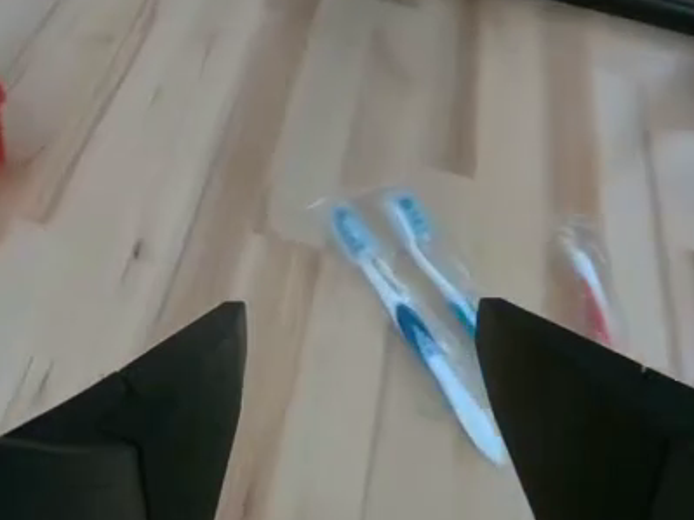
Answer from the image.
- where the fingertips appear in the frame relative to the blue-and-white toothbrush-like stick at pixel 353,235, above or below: below
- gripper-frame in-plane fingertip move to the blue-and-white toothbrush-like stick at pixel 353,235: right: 0.01 meters, down: 0.07 meters
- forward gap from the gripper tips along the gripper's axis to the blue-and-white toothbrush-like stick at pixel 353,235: 0.22 meters
